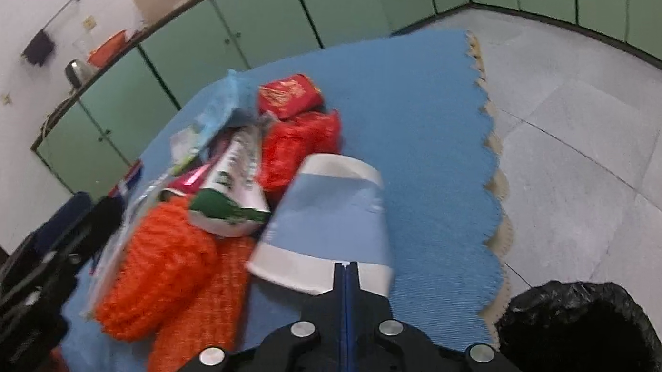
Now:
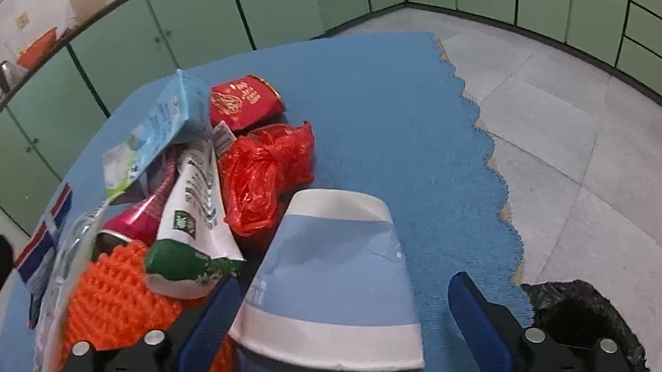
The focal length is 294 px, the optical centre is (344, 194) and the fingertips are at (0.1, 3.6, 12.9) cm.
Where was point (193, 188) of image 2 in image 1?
[236, 158]
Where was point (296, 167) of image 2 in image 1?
[322, 145]
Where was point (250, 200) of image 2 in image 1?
[274, 165]
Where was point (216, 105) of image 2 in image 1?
[267, 98]
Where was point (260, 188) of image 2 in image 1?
[284, 157]
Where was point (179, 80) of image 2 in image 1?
[230, 78]
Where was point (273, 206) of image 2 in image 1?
[292, 170]
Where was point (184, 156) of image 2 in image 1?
[234, 136]
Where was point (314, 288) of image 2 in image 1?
[308, 227]
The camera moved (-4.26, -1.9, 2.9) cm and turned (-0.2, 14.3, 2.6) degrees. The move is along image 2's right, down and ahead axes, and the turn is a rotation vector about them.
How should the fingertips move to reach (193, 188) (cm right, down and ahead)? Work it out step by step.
Match in image 1: (236, 158)
Lens distortion: too large to triangulate
Depth ≈ 14.8 cm
Right of the camera ≈ -8.4 cm
Down from the camera ≈ -0.4 cm
Offset = (right, down, depth) - fingertips = (-8.4, -0.4, 14.8) - (0.1, 3.6, 12.9) = (-8.5, -4.0, 1.9) cm
If I closed now, would that point be between the fingertips? no
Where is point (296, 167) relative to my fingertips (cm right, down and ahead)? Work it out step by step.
Match in image 1: (322, 145)
Lens distortion: small
With the camera's turn undone = (322, 145) rotated by (0.2, -14.3, -2.6) degrees = (243, 144)
Disparity in x = 243 - 296 = -53 px
Pixels from centre = 243 - 344 = -101 px
Depth = (focal length * move right - pixels from centre * move ahead) / disparity = (294 * (-4.26) - (-101) * 2.9) / (-53) = (-1252.44 - (-292.9)) / (-53) = -959.54 / (-53) = 18.1 cm
Right of the camera = (x - centre x) * depth / focal length = (296 - 344) * 18.1 / 294 = -3.0 cm
Down from the camera = (y - centre y) * depth / focal length = (167 - 194) * 18.1 / 294 = -1.7 cm
Offset = (right, down, depth) - fingertips = (-3.0, -1.7, 18.1) - (0.1, 3.6, 12.9) = (-3.1, -5.3, 5.2) cm
If I closed now, would that point be between the fingertips? no
